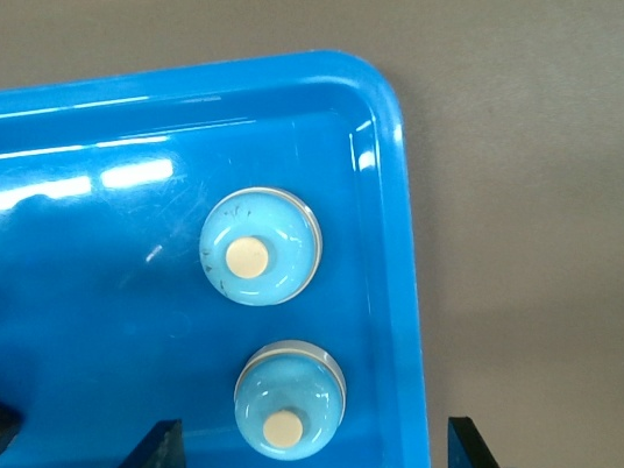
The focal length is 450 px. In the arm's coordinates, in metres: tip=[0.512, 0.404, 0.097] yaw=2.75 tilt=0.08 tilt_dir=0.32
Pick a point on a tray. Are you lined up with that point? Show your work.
Tray: at (107, 337)
Spot straight below the gripper: (335, 338)
Error right in the picture ≈ -0.135 m
Error up in the picture ≈ 0.000 m
Picture right, in the arm's axes = (cos(yaw), sin(yaw)) = (cos(2.75), sin(2.75)) = (-0.924, 0.382)
Picture up, in the arm's axes = (-sin(yaw), cos(yaw)) = (-0.382, -0.924)
Move = error right × picture right + error up × picture up = -0.135 × (-0.924, 0.382) + 0.000 × (-0.382, -0.924) = (0.125, -0.052) m
New position = tip + move = (0.512, 0.404) + (0.125, -0.052) = (0.637, 0.352) m
Length of the move = √(0.125² + (-0.052)²) = 0.135 m
Lined up (within 0.02 m)? 0.135 ≥ 0.02, so no
